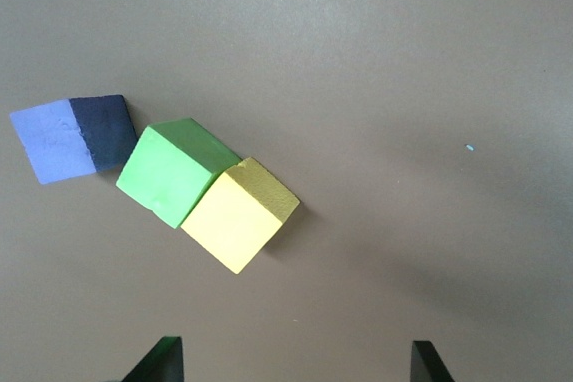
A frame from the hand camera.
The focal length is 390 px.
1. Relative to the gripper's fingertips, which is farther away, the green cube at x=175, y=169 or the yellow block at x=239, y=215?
the green cube
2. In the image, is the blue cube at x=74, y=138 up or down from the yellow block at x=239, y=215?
up
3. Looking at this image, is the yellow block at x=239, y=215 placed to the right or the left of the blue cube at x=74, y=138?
right
